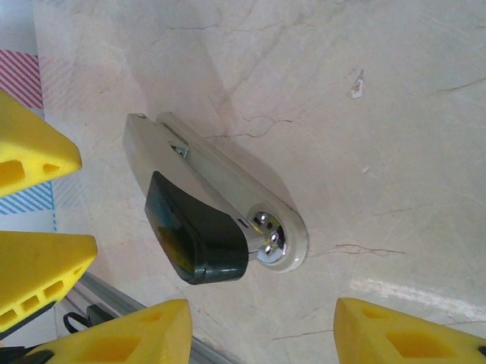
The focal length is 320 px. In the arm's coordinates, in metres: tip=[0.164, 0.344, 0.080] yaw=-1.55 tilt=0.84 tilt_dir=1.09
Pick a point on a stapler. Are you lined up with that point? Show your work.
Stapler: at (215, 219)
Going straight down, the gripper lands at: (368, 264)
Error right in the picture ≈ -0.052 m
Error up in the picture ≈ 0.019 m
Picture right, in the arm's axes = (cos(yaw), sin(yaw)) = (cos(-1.55), sin(-1.55)) = (0.021, -1.000)
Picture up, in the arm's axes = (-sin(yaw), cos(yaw)) = (1.000, 0.021)
Move = error right · picture right + error up · picture up = -0.052 · (0.021, -1.000) + 0.019 · (1.000, 0.021) = (0.018, 0.052) m
Goal = tip + move = (0.164, 0.344) + (0.018, 0.052) = (0.182, 0.396) m
Distance to move = √(0.018² + 0.052²) = 0.055 m
Lined up (within 0.02 m)? 0.055 ≥ 0.02, so no
